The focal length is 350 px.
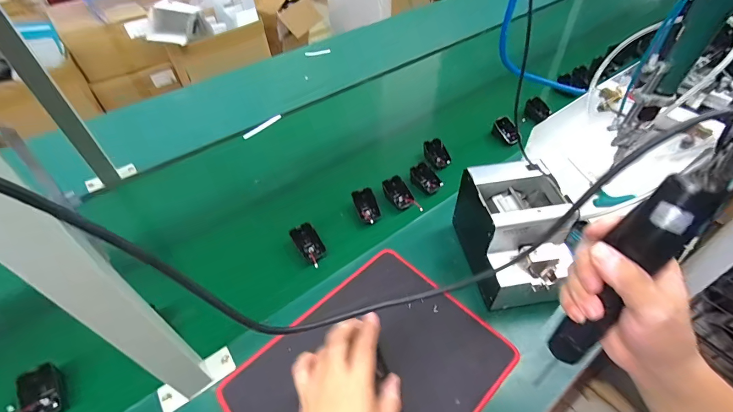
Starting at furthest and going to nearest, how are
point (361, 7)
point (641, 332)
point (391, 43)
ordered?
point (361, 7)
point (391, 43)
point (641, 332)

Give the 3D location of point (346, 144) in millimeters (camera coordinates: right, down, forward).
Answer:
(-67, -207, 1197)

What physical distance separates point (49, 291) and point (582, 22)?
1874 millimetres

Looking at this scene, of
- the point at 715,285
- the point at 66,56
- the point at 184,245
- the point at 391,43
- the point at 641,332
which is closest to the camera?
the point at 641,332

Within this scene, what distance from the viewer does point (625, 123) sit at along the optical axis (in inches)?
20.94

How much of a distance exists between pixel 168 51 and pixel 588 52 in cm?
181.5

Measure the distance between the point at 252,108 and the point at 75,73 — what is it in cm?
76.5

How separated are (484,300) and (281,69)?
0.949 meters

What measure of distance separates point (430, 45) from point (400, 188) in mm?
539

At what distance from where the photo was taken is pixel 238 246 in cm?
108.5

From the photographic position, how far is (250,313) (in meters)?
1.083

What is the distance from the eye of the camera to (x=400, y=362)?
0.529 m

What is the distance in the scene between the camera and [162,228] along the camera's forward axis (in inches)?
35.86

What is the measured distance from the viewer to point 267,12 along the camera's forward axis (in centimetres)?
174.6

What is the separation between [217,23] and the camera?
5.075ft

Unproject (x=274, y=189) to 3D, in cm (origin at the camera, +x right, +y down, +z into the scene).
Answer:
(-29.8, -5.3, 115.1)

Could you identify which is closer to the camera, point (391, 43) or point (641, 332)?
point (641, 332)

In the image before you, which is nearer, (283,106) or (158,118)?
(158,118)

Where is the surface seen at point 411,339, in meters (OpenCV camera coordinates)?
(0.069, 0.204, 0.539)

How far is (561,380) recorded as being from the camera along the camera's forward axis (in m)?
0.467

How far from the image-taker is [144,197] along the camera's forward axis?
0.879 metres

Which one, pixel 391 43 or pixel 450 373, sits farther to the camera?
pixel 391 43

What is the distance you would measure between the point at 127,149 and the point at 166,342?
0.718 m
